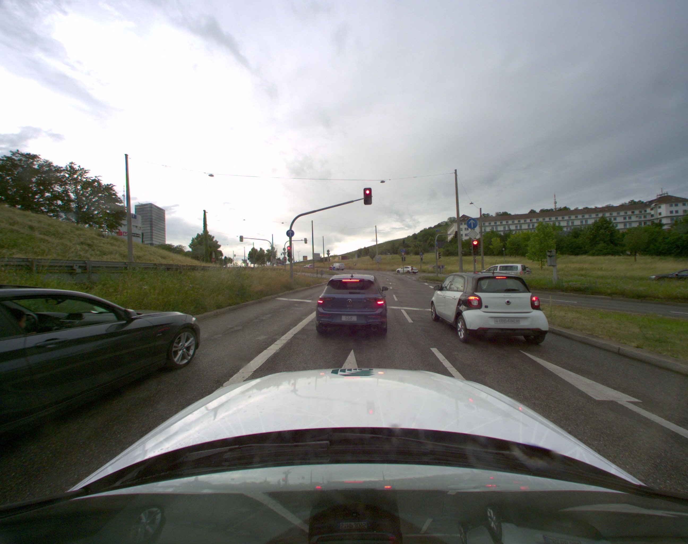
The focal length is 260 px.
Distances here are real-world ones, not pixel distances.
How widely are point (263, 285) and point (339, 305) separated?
312 inches

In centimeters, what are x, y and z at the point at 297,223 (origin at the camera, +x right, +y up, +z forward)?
(-383, 349, 1926)

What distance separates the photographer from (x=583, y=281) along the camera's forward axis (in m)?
17.0

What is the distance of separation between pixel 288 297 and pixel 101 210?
1656 inches

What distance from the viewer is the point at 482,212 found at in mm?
42312

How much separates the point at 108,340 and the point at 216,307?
6.71m

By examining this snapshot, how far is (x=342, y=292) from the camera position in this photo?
5975 millimetres

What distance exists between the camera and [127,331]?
10.4 feet

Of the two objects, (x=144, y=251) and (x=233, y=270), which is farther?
(x=144, y=251)

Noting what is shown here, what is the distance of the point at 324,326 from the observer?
585cm

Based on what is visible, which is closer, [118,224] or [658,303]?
[658,303]

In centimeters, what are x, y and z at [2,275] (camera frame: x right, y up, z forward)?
(-728, -11, 541)

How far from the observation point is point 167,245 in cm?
6301

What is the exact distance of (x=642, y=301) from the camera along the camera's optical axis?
13.8 m

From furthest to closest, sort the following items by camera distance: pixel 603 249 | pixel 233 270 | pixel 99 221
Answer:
pixel 603 249, pixel 99 221, pixel 233 270

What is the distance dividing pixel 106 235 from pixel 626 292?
183 feet

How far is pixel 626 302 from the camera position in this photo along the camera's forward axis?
1317 cm

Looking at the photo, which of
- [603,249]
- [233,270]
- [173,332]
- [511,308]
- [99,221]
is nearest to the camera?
[173,332]

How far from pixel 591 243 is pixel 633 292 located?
273 feet

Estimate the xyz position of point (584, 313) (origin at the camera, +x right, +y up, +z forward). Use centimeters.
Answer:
(800, -145, 874)

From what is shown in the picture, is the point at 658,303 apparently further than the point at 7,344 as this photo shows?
Yes

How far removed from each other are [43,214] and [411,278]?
49.0 m

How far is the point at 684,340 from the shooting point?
5117mm
